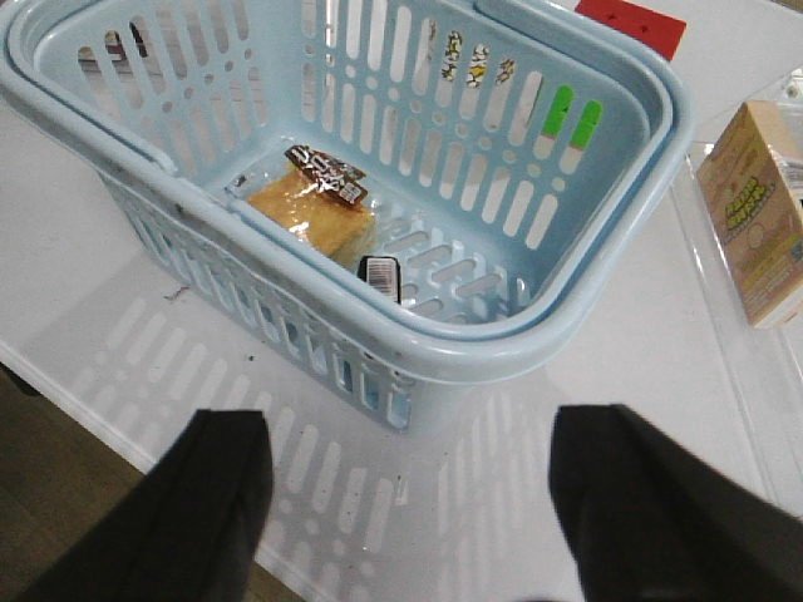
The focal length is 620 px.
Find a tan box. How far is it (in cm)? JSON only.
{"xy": [750, 176], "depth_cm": 46.3}
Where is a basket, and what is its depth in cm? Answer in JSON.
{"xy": [517, 132], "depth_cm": 39.4}
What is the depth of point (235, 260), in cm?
25.7
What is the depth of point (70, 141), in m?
0.280
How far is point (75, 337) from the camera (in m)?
0.417
